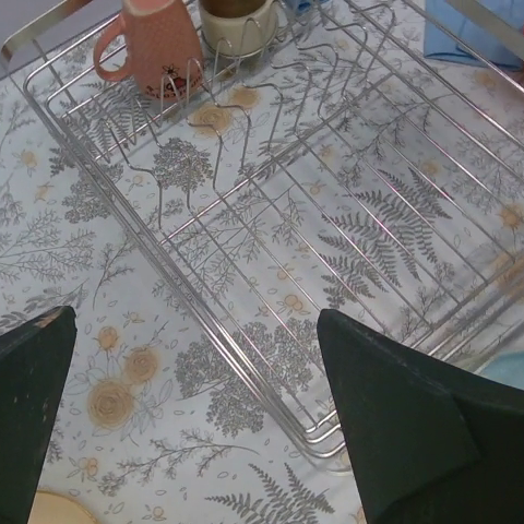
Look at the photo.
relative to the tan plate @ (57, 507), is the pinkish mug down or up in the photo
up
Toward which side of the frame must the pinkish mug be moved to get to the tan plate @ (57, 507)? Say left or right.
left
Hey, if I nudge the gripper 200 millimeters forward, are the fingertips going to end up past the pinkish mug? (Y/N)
N
